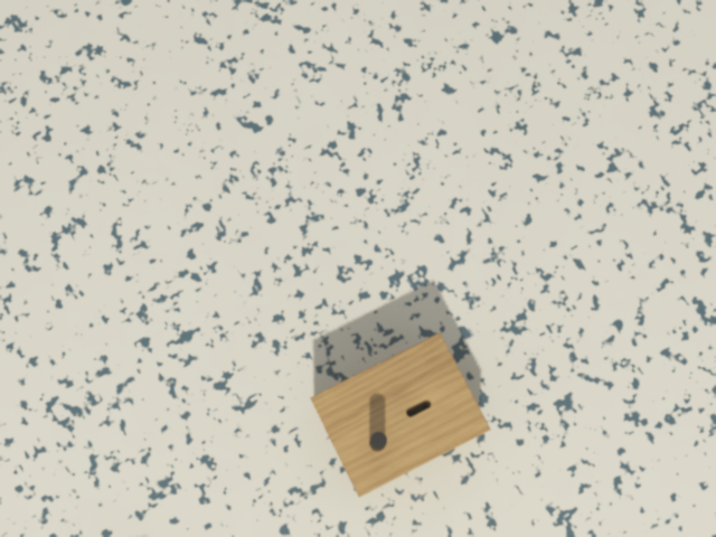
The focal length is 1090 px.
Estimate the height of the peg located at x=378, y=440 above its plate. 2.6 centimetres
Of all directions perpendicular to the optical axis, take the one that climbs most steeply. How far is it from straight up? 78°
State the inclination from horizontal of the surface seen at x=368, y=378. 0°
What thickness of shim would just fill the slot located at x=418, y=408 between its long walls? 0.4 centimetres
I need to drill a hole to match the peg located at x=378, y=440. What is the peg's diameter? 0.7 centimetres
